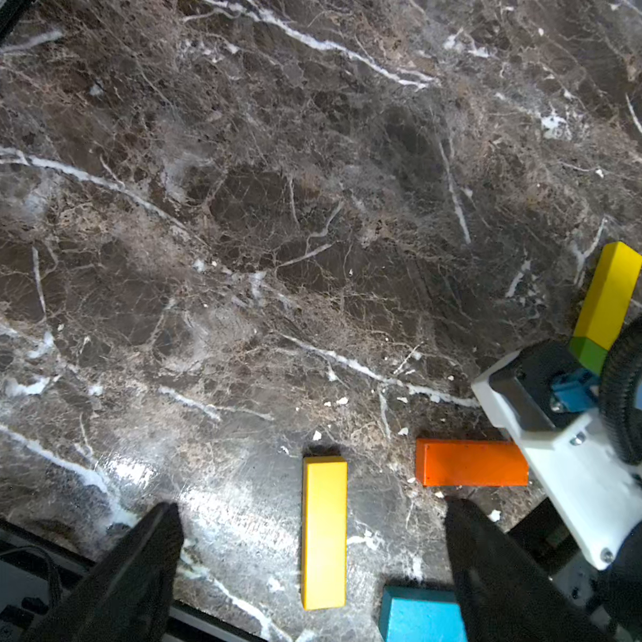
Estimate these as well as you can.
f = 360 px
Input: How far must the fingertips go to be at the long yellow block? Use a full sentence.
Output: From the end effector fingertips to the long yellow block it is 7.0in.
